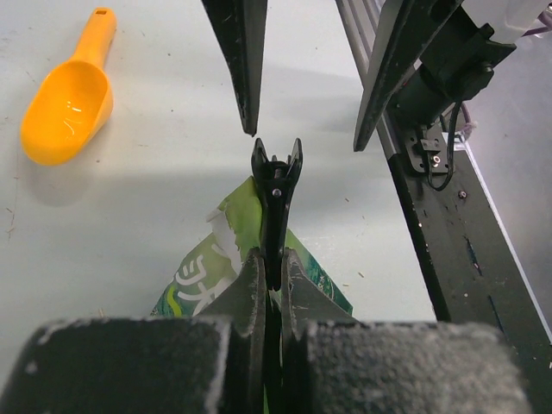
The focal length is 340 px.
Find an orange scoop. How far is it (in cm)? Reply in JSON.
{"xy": [72, 105], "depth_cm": 33.0}
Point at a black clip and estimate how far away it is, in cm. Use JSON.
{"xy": [277, 177], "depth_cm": 16.6}
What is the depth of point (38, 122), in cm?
29.4
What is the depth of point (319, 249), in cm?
35.3
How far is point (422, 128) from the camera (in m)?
0.449
